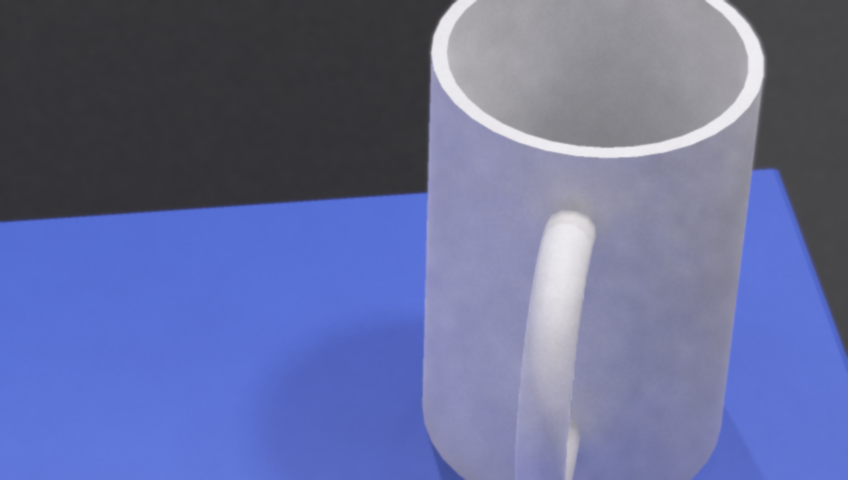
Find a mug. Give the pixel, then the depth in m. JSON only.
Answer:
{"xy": [585, 234], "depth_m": 0.535}

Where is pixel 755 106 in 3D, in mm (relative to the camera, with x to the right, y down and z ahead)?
(66, -26, 550)

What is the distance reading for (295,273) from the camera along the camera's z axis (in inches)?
25.72

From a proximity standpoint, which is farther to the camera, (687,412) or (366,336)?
(366,336)

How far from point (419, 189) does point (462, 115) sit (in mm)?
391

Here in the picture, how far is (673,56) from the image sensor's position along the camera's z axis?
1.927ft

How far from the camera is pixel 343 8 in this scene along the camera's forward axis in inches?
34.73

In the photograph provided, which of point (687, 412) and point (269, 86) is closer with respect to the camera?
point (687, 412)

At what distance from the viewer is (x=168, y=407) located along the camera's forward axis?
0.618 m

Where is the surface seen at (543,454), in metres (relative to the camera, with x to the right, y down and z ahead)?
(0.023, 0.041, 0.533)

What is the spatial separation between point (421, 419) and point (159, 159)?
31.4cm

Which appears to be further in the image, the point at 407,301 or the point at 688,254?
the point at 407,301

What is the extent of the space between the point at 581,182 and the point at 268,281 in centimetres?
13.5

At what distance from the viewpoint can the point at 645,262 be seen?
0.551 meters

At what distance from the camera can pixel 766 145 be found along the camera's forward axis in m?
1.883

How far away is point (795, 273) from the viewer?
0.657m

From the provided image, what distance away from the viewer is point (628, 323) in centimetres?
56.0

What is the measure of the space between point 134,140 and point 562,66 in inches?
13.09
